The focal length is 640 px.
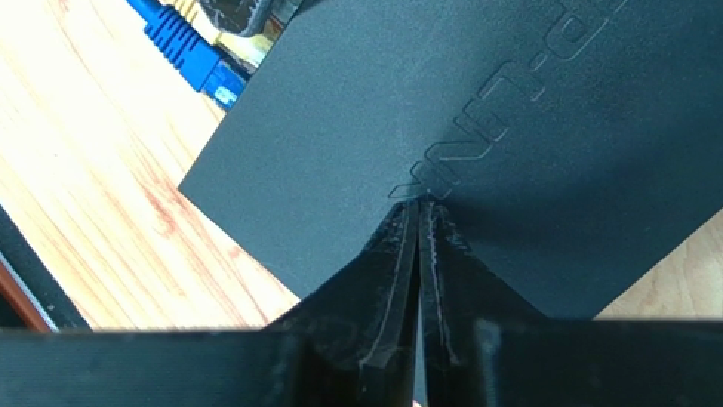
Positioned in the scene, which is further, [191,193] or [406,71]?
[191,193]

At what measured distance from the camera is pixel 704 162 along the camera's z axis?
0.424 ft

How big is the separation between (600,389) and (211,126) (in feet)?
0.581

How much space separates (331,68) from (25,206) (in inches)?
5.66

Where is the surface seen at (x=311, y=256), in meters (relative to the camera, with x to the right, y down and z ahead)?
(-0.012, 0.013, 0.168)

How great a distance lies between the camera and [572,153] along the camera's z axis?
13.6 centimetres

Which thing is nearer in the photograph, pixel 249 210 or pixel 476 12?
pixel 476 12

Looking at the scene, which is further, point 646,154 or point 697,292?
point 697,292

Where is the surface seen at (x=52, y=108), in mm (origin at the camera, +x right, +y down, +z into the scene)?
(-100, -31, 215)

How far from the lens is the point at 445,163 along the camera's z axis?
0.480ft

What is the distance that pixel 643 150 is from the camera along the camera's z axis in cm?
13.2

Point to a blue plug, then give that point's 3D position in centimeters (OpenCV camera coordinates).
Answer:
(190, 54), at (-4.4, -3.9, 16.9)

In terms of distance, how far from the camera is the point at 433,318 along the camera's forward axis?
0.084 meters

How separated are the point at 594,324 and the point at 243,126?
0.136 meters

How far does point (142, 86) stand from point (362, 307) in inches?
5.45

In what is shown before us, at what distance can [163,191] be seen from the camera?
21.1 centimetres

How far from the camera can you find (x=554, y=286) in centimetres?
15.0

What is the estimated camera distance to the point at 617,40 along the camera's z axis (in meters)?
0.125
